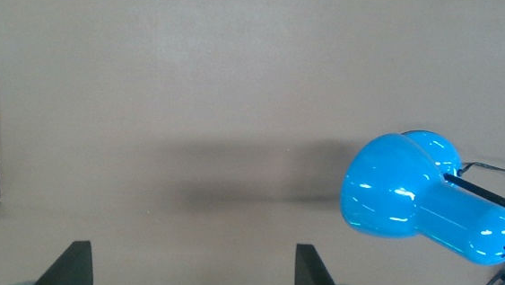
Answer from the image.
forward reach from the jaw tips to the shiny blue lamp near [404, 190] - 16.8 centimetres
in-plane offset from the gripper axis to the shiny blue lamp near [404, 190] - Right: 19.1 centimetres / down: 2.4 centimetres
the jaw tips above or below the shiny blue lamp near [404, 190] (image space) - Below
